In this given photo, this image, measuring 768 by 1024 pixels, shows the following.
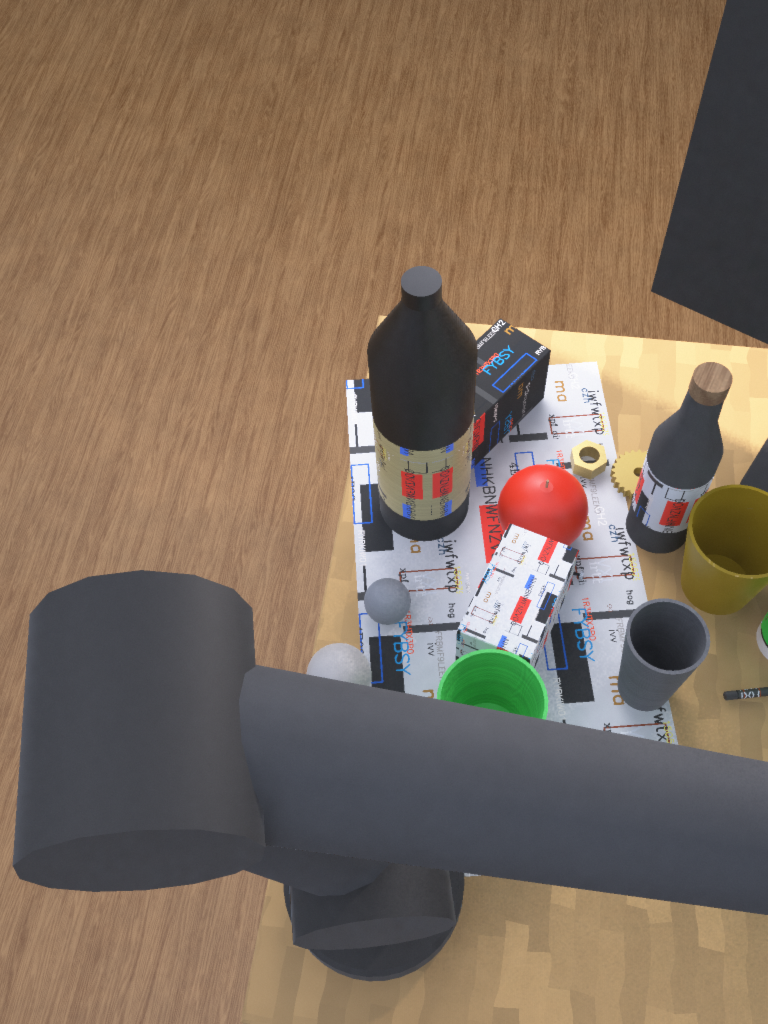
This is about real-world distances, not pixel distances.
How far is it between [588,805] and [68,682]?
254 millimetres

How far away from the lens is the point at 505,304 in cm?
216.8

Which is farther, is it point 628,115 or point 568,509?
point 628,115

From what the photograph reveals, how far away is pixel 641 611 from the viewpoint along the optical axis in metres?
0.840

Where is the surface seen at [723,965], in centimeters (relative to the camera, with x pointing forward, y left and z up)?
(80.0, -26.2, -35.0)

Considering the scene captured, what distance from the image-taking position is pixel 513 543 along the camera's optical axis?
91.0 centimetres

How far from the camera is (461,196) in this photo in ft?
7.665

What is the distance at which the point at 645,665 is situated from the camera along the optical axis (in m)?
0.811

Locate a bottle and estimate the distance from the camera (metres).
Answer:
(423, 410), 0.819 metres

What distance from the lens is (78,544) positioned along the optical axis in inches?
75.29

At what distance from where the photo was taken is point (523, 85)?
252.3 cm

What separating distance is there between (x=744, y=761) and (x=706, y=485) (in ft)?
1.191

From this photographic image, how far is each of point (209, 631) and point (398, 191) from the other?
2.039 metres

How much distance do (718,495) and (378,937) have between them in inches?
18.53

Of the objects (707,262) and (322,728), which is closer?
(322,728)

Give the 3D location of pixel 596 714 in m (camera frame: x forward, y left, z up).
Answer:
(0.906, -0.186, -0.177)

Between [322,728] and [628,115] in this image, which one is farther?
[628,115]

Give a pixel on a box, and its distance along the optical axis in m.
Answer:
(518,596), 0.884 m

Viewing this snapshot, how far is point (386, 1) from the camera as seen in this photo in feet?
8.913
